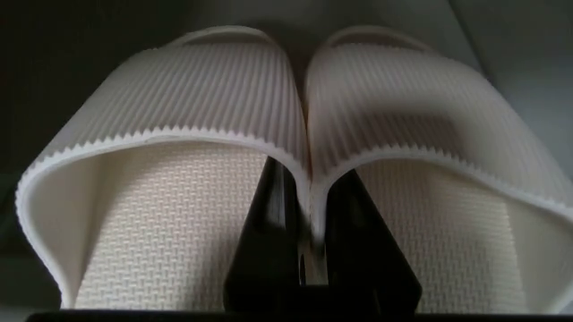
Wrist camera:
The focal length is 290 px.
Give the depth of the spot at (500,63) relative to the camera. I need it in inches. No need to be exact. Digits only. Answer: 8
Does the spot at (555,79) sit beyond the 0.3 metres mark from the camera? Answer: no
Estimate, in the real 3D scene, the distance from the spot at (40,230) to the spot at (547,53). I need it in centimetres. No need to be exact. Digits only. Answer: 26
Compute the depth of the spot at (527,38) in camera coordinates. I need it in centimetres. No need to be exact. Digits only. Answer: 19
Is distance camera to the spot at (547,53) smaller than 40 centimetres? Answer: yes
